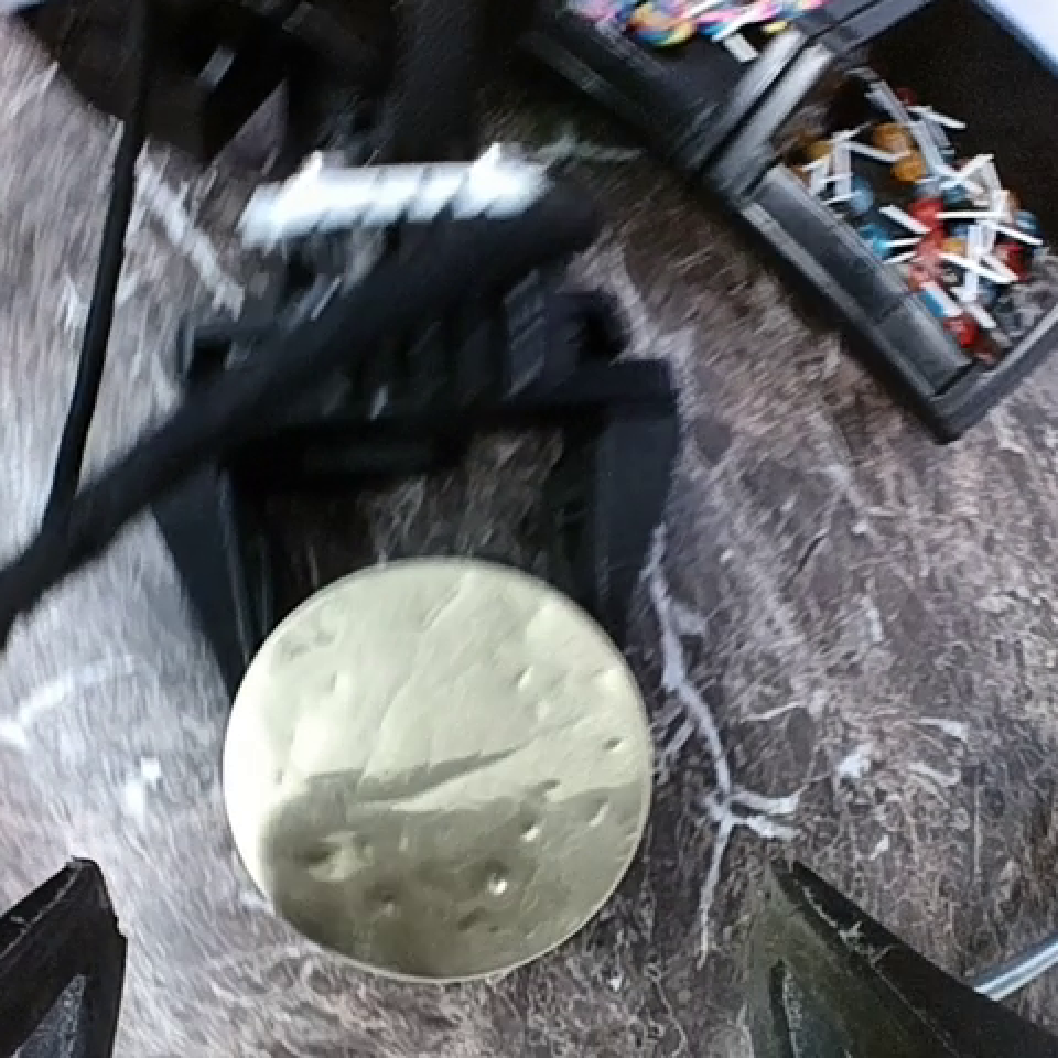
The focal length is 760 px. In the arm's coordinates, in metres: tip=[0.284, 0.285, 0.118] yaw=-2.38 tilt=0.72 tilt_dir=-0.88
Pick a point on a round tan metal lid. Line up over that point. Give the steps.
Round tan metal lid: at (437, 743)
Where the gripper would land: (417, 863)
Offset right in the image ≈ 0.004 m
Offset up in the image ≈ 0.023 m
Image right, in the arm's axes = (cos(yaw), sin(yaw)) = (cos(-2.38), sin(-2.38)) = (-0.724, -0.690)
Image up, in the arm's axes = (-sin(yaw), cos(yaw)) = (0.690, -0.724)
Move = offset right · image right + offset up · image up = 0.004 · (-0.724, -0.690) + 0.023 · (0.690, -0.724) = (0.013, -0.019) m
New position = tip + move = (0.284, 0.285) + (0.013, -0.019) = (0.297, 0.266) m
Distance to move = √(0.013² + (-0.019)²) = 0.023 m
Lined up already (within 0.02 m)? 0.023 ≥ 0.02, so no
